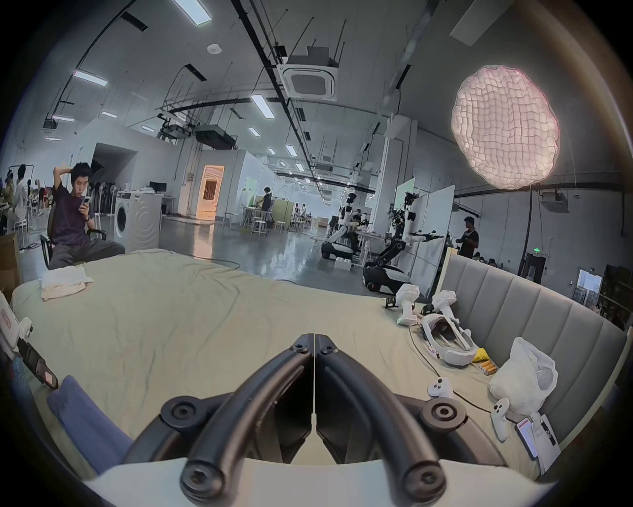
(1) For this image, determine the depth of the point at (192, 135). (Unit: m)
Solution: 5.291 meters
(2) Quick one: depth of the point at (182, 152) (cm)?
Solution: 536.4 centimeters
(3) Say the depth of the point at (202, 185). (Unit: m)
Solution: 6.311 meters
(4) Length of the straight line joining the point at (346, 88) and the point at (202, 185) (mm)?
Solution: 6256 millimeters
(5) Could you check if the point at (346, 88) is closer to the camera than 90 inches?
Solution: No
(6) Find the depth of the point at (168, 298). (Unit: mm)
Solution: 548 millimeters
